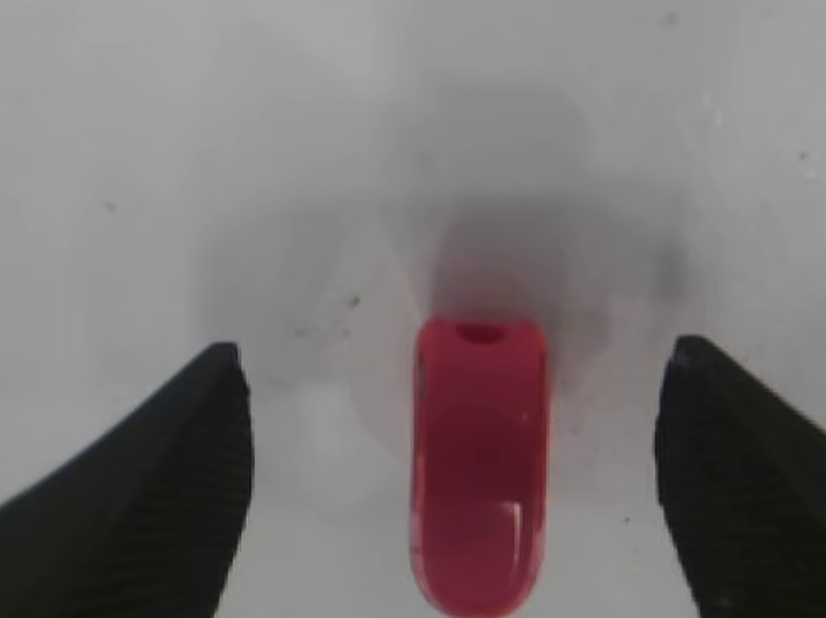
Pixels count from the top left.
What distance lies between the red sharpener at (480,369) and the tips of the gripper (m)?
0.005
